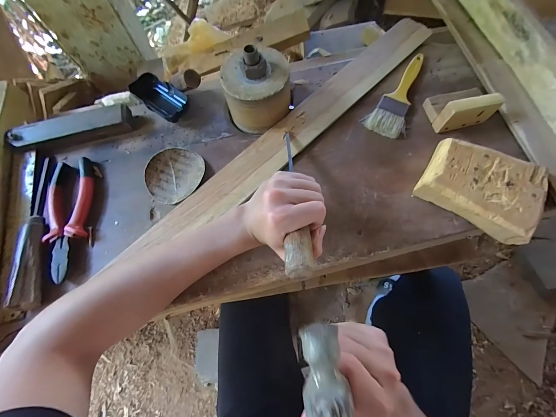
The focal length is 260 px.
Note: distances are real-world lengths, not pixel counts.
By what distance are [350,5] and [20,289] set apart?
66.88 inches

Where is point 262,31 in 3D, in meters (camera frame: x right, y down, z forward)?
(-0.034, -0.382, 0.555)

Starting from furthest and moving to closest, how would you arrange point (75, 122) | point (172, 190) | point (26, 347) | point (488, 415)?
point (488, 415) > point (75, 122) > point (172, 190) > point (26, 347)

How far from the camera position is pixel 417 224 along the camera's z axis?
350mm

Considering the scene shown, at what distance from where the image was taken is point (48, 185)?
0.389 metres

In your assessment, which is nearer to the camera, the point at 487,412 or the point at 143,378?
the point at 487,412

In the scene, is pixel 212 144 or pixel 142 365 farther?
pixel 142 365

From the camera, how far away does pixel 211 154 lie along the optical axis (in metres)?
0.399

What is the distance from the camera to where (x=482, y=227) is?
1.080 ft

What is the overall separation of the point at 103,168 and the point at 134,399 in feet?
3.259

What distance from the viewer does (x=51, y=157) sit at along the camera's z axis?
1.360 ft

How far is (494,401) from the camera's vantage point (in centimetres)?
85.0

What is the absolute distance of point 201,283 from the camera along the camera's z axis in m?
0.332

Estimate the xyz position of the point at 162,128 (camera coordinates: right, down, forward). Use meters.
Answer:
(-0.193, -0.133, 0.428)

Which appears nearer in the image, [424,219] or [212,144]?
[424,219]

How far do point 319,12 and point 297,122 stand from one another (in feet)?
4.215

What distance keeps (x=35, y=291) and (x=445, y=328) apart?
63.3cm

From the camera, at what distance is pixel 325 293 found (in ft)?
3.387

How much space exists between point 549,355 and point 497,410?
265mm

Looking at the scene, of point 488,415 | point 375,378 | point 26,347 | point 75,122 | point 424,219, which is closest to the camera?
point 375,378

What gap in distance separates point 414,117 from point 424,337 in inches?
15.10

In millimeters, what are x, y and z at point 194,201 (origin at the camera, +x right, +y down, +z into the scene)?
(-120, -10, 371)

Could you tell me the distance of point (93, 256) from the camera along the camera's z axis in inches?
14.00
